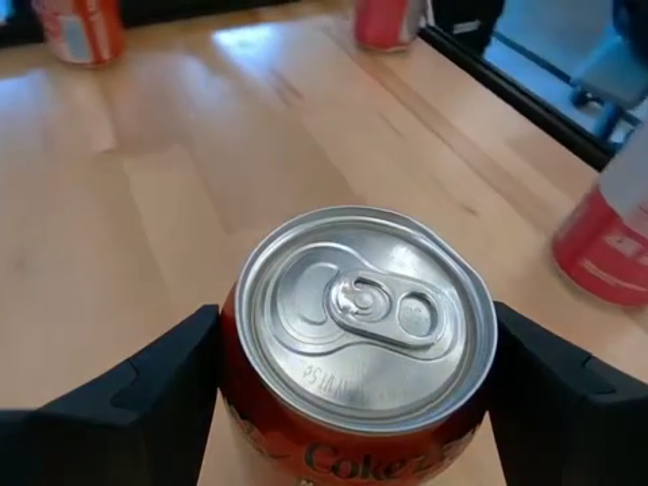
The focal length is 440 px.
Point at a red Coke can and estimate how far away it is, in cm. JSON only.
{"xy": [359, 354], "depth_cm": 8.9}
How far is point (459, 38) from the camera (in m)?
0.64
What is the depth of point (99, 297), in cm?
24.5
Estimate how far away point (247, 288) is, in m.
0.10
